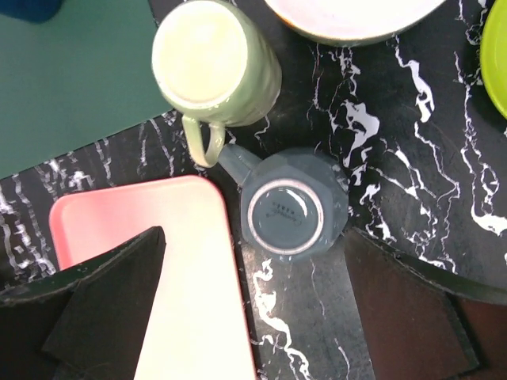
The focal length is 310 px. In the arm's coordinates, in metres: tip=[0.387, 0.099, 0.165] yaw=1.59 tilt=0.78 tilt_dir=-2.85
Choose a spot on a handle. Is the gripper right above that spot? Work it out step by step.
Handle: at (207, 160)
Spot straight below the gripper: (272, 215)
Offset right in the image ≈ -0.074 m
Offset up in the image ≈ 0.032 m
Image right, in the arm's axes = (cos(yaw), sin(yaw)) = (cos(1.59), sin(1.59)) = (-0.019, 1.000)
Image up, in the arm's axes = (-sin(yaw), cos(yaw)) = (-1.000, -0.019)
Move = offset right × image right + offset up × image up = -0.074 × (-0.019, 1.000) + 0.032 × (-1.000, -0.019) = (-0.031, -0.075) m
Goal = tip + move = (0.387, 0.099) + (-0.031, -0.075) = (0.356, 0.024) m
Length of the move = √((-0.031)² + (-0.075)²) = 0.081 m
Lined up (within 0.02 m)? 0.081 ≥ 0.02, so no
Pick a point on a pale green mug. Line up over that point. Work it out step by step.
Pale green mug: at (217, 70)
Spot straight below the gripper: (272, 215)
Offset right in the image ≈ -0.042 m
Offset up in the image ≈ 0.094 m
Image right, in the arm's axes = (cos(yaw), sin(yaw)) = (cos(1.59), sin(1.59)) = (-0.019, 1.000)
Image up, in the arm's axes = (-sin(yaw), cos(yaw)) = (-1.000, -0.019)
Move = offset right × image right + offset up × image up = -0.042 × (-0.019, 1.000) + 0.094 × (-1.000, -0.019) = (-0.093, -0.044) m
Goal = tip + move = (0.387, 0.099) + (-0.093, -0.044) = (0.294, 0.055) m
Length of the move = √((-0.093)² + (-0.044)²) = 0.103 m
Lined up to begin with (within 0.02 m)? 0.103 ≥ 0.02, so no
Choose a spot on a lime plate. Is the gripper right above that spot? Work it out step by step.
Lime plate: at (493, 45)
Spot straight below the gripper: (272, 215)
Offset right in the image ≈ 0.149 m
Offset up in the image ≈ 0.118 m
Image right, in the arm's axes = (cos(yaw), sin(yaw)) = (cos(1.59), sin(1.59)) = (-0.019, 1.000)
Image up, in the arm's axes = (-sin(yaw), cos(yaw)) = (-1.000, -0.019)
Move = offset right × image right + offset up × image up = 0.149 × (-0.019, 1.000) + 0.118 × (-1.000, -0.019) = (-0.121, 0.147) m
Goal = tip + move = (0.387, 0.099) + (-0.121, 0.147) = (0.266, 0.246) m
Length of the move = √((-0.121)² + 0.147²) = 0.190 m
Lined up (within 0.02 m)? 0.190 ≥ 0.02, so no
